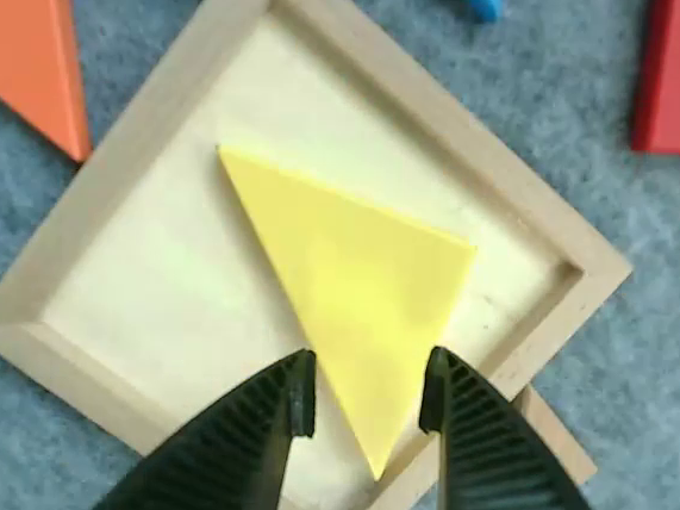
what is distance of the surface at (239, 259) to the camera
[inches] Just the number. 5.5
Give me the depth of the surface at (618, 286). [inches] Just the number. 5.7
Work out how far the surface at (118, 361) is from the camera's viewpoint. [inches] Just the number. 5.7
